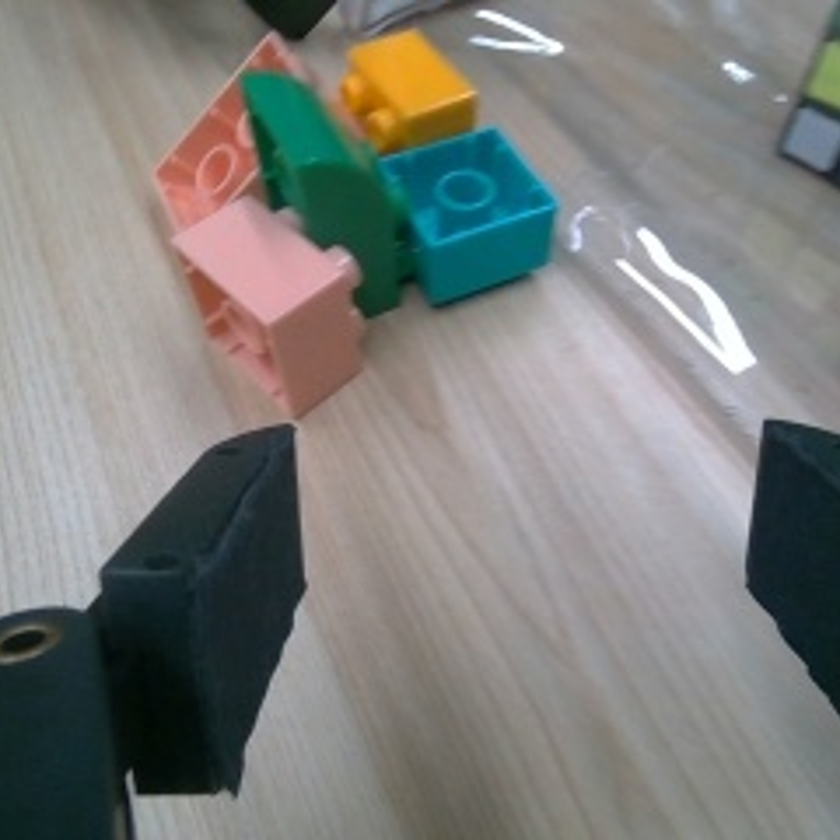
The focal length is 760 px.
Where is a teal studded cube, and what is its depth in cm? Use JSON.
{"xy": [474, 211], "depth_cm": 17.0}
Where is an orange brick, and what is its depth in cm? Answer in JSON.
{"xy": [411, 85], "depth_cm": 17.8}
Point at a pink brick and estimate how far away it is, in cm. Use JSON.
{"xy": [267, 299], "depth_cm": 14.0}
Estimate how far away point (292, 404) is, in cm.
15.9
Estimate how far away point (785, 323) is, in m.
0.18
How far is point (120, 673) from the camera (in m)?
0.07
